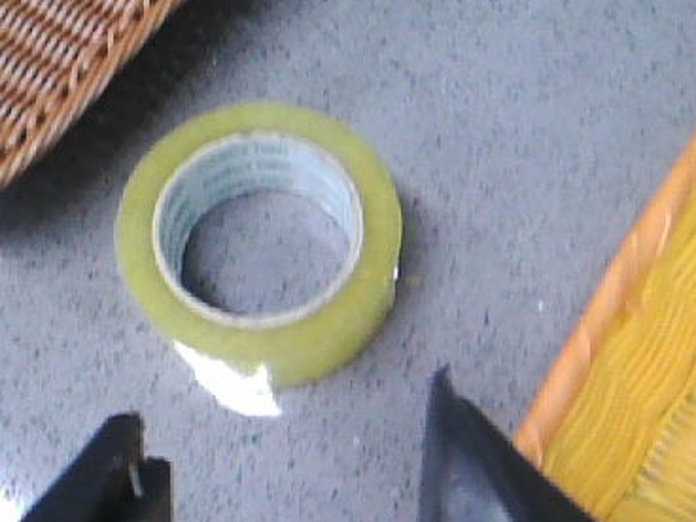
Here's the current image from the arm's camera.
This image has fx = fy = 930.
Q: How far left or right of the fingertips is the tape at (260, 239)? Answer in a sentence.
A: Relative to the jaws, the side-to-side position of the tape at (260, 239) is 1.0 cm to the left.
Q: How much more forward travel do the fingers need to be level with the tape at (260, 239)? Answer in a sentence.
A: Depth-wise, along the approach, the tape at (260, 239) lies in front of the fingers by 28.2 cm.
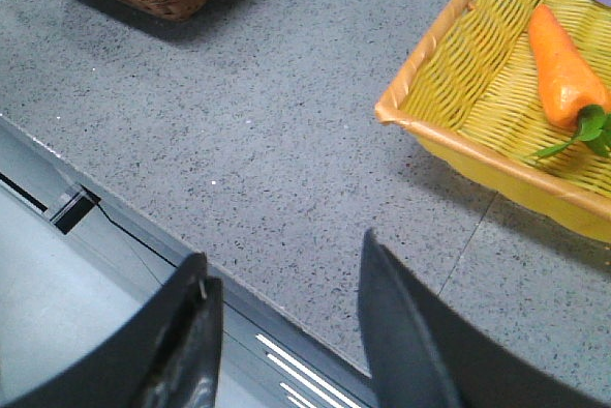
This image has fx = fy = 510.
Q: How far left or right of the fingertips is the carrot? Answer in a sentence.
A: Relative to the jaws, the side-to-side position of the carrot is 19.1 cm to the right.
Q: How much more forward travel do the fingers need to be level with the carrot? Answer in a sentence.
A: Depth-wise, along the approach, the carrot lies in front of the fingers by 24.9 cm.
